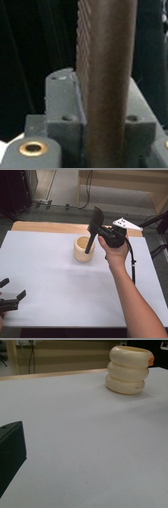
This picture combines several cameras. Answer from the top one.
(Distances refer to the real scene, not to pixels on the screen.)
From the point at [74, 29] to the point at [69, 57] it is 12 centimetres.
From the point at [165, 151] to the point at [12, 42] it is 136 centimetres.
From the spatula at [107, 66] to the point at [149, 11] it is 143 centimetres.
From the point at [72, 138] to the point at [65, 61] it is 141 centimetres.
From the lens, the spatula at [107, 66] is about 7 centimetres away.
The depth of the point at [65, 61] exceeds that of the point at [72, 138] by 140 centimetres.
